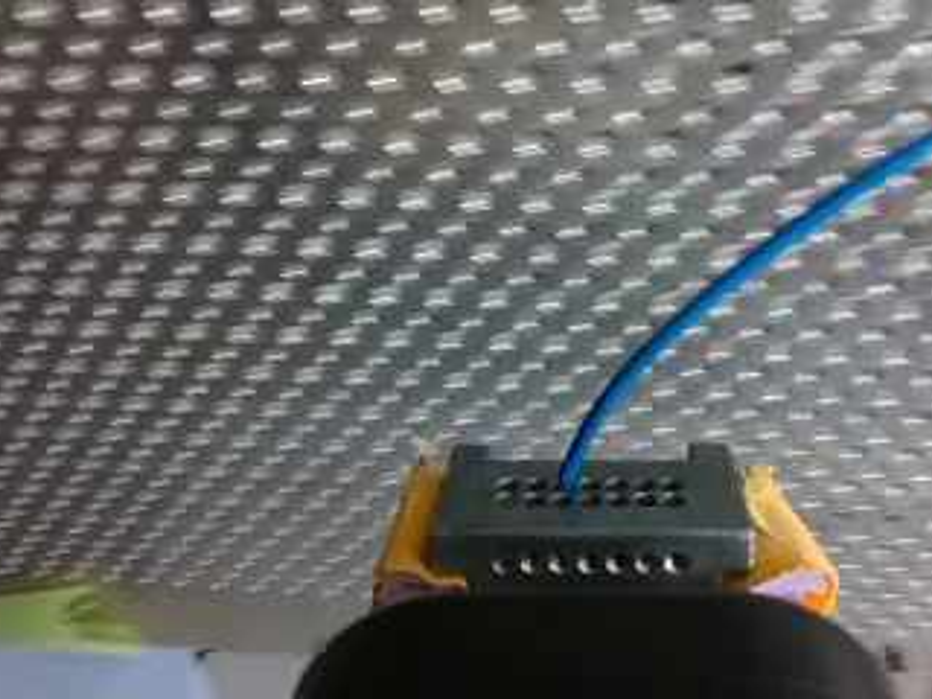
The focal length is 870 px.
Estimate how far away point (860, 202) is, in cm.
26.9
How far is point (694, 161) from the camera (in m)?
0.27
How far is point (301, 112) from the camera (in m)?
0.27
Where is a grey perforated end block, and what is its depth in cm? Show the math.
Position in the image: (650, 528)
Edges: (434, 518), (746, 514)
Apparent size = √((746 − 434)² + (518 − 514)²) = 312 px
Real size ≈ 4.0 cm
Depth = focal length × real size / apparent size = 870 × 4.0 / 312 = 11.2 cm
